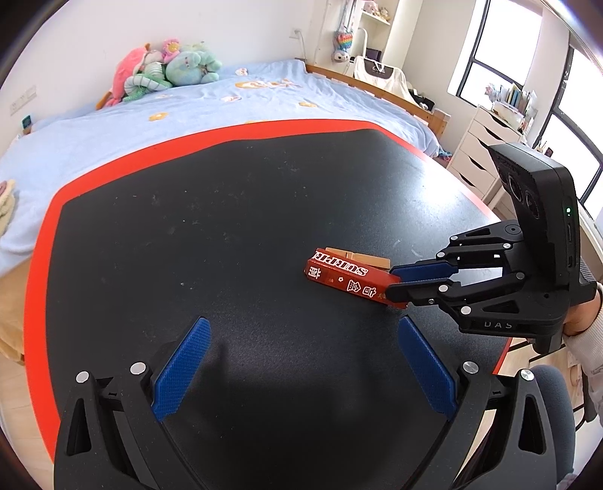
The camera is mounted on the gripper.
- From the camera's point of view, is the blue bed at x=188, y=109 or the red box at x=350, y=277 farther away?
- The blue bed
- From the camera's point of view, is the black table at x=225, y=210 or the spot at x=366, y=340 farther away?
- The black table at x=225, y=210
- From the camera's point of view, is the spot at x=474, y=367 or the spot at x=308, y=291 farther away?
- The spot at x=308, y=291
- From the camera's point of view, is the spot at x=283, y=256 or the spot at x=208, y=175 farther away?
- The spot at x=208, y=175
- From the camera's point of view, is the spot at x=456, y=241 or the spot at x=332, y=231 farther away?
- The spot at x=332, y=231
